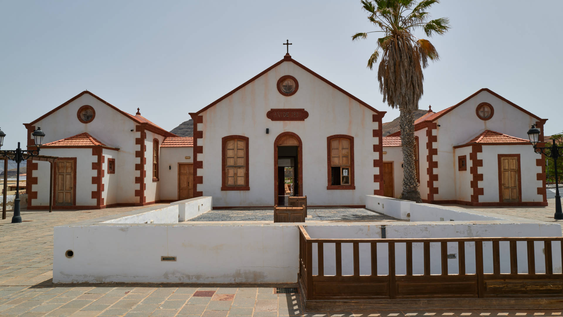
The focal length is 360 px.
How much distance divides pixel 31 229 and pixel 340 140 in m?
10.8

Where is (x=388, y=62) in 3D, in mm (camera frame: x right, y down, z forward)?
(4018, -3599, 13688)

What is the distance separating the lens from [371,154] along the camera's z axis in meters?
14.5

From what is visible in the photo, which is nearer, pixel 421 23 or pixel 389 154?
pixel 421 23

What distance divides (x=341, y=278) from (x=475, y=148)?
586 inches

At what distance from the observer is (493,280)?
4.18 metres

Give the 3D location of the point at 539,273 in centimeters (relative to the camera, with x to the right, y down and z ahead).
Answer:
(317, 141, 446)

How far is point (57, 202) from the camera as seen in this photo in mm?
16531

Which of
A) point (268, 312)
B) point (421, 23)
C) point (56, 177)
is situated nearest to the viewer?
point (268, 312)

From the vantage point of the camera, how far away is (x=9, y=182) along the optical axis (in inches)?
1447

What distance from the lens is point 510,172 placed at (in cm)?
1666

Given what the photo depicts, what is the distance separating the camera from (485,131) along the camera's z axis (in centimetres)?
1811

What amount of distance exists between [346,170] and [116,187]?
37.3ft

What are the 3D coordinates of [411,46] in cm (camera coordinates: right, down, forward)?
(481, -412, 1345)

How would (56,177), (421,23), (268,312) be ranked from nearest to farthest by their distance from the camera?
(268,312) < (421,23) < (56,177)

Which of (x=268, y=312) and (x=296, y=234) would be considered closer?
(x=268, y=312)

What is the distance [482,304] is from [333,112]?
10979 mm

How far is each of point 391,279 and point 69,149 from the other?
16403mm

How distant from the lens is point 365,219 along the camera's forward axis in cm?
1009

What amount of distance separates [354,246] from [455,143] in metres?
16.3

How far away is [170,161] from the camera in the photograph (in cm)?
2012

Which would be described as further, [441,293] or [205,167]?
[205,167]

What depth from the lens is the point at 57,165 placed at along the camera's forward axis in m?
16.4
